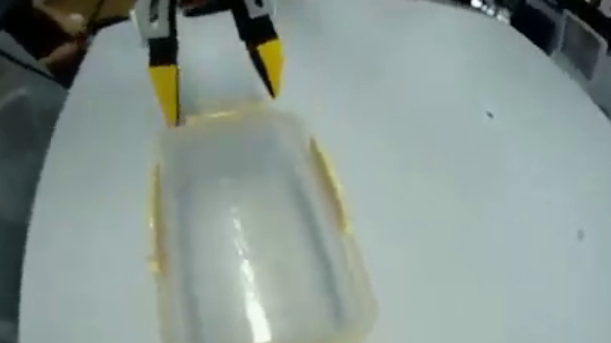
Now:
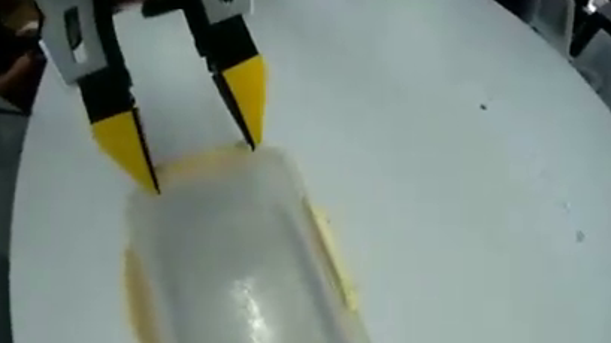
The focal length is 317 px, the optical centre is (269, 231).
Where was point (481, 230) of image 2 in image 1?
[480, 213]
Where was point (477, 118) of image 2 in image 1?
[481, 122]
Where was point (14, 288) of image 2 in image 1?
[34, 229]
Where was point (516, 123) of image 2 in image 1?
[520, 130]
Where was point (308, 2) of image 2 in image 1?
[333, 16]
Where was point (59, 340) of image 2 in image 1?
[69, 274]
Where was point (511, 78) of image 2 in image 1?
[520, 93]
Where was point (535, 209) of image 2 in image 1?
[535, 204]
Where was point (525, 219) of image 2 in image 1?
[524, 211]
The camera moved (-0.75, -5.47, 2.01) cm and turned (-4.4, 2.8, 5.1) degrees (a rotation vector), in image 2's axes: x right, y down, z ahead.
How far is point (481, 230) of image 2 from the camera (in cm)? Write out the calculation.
In image 1: (480, 213)
Lens distortion: too large to triangulate
Depth by eye ≈ 25.0 cm
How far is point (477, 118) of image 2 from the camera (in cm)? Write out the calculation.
In image 1: (481, 122)
Lens distortion: too large to triangulate
Depth by eye ≈ 31.9 cm
